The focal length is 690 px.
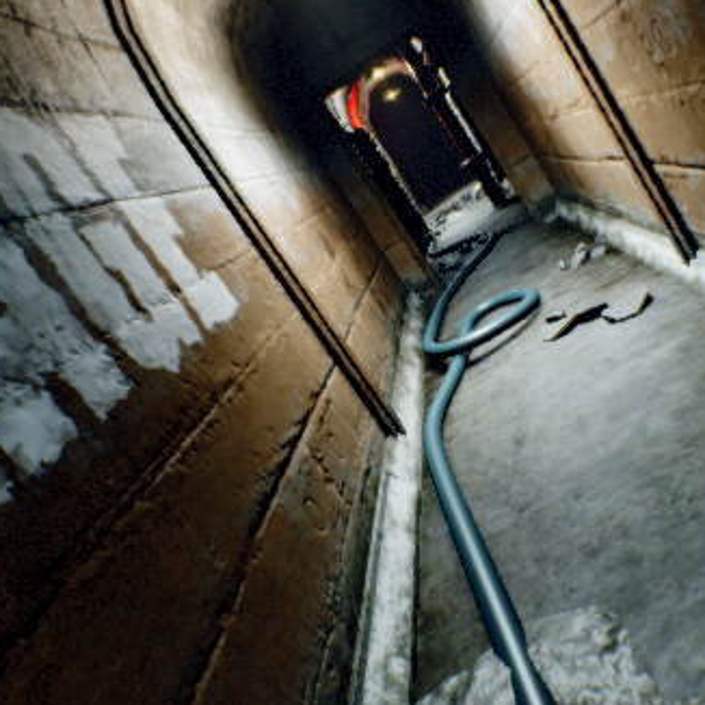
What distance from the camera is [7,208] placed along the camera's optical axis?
5.58ft

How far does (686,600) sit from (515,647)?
0.42 m

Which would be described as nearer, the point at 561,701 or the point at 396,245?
the point at 561,701

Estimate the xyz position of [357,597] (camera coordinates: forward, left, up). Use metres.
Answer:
(2.19, -0.03, -0.75)

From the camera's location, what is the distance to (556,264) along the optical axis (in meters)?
4.92

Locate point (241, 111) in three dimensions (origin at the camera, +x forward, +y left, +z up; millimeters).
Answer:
(4512, 712, 1585)

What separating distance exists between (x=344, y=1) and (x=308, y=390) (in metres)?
4.69

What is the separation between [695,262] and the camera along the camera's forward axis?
3.01 meters

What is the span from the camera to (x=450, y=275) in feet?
23.3

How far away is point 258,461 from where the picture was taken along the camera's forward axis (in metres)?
2.11

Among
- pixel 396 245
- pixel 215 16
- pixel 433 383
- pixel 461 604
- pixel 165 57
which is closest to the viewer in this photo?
pixel 461 604

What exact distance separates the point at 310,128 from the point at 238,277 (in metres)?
4.07

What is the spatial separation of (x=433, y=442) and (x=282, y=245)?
129cm

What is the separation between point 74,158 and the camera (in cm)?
213

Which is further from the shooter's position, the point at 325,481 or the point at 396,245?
the point at 396,245

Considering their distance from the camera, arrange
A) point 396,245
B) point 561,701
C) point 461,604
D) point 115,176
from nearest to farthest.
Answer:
point 561,701 → point 461,604 → point 115,176 → point 396,245

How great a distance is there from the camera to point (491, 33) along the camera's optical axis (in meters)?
4.60

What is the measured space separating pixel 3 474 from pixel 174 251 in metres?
1.25

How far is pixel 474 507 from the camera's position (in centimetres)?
263

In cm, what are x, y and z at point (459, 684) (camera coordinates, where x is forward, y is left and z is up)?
(186, -29, -86)

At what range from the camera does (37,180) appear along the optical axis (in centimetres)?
189

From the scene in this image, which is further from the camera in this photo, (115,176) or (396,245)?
(396,245)

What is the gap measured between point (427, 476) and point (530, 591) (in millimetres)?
1155
